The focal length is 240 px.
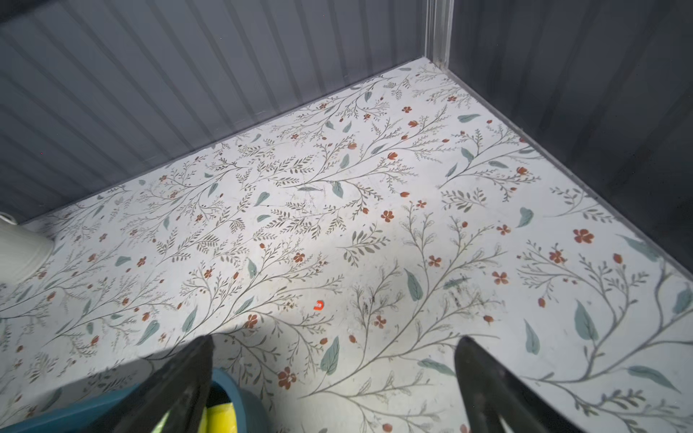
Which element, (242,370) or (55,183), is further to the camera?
(55,183)

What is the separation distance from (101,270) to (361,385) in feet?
1.495

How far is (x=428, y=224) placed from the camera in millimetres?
299

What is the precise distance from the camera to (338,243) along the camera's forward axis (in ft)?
1.042

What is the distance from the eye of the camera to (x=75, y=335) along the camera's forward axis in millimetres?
345

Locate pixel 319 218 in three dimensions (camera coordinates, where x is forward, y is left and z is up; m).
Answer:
(0.348, 0.023, -0.007)

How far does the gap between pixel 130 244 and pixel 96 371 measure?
0.618ft

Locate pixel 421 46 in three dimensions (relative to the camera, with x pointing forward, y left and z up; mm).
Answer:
(520, -183, 333)

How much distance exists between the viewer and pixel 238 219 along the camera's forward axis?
1.272 feet

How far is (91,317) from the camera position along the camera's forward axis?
0.355 metres

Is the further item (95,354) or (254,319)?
(95,354)

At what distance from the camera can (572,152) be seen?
12.70 inches

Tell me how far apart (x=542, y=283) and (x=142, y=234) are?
1.896 feet

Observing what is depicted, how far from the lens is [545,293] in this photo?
0.229m

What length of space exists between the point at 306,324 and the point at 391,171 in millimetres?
225

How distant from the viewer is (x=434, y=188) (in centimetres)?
32.5

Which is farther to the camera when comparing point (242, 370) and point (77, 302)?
point (77, 302)
